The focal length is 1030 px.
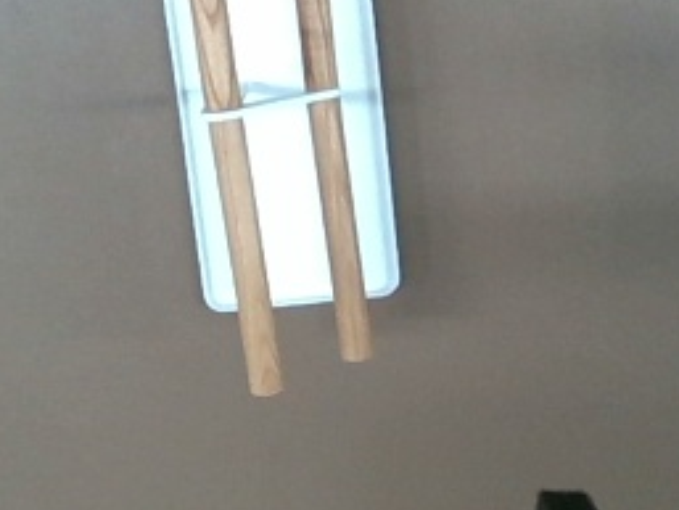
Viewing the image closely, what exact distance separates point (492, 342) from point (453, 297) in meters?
0.034

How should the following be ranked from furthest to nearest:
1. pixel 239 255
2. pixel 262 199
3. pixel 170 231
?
pixel 170 231, pixel 262 199, pixel 239 255

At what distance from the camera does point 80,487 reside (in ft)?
1.941

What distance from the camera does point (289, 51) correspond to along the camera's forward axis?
49.2 centimetres

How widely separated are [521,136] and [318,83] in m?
0.153

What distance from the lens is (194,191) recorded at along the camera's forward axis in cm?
53.7

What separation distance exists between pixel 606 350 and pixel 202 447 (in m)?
0.230

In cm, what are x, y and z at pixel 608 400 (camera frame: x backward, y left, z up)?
(-57.8, -14.7, -7.9)

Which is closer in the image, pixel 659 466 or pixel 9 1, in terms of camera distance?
pixel 9 1

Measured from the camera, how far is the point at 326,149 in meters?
0.438

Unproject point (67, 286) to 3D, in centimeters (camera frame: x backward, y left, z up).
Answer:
(-56.2, 15.0, -1.7)

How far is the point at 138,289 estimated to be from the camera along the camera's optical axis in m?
0.562

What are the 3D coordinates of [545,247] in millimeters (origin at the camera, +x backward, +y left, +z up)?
(-556, -110, 5)

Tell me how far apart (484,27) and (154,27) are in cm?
17.2

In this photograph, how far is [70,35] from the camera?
0.527 metres

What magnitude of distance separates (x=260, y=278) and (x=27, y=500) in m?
0.258

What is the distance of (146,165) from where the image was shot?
545 millimetres

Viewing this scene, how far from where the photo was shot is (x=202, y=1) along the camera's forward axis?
396 mm

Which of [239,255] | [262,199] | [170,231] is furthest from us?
[170,231]

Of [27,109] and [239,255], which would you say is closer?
[239,255]

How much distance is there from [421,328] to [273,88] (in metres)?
0.160

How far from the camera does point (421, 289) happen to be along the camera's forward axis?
0.562 metres
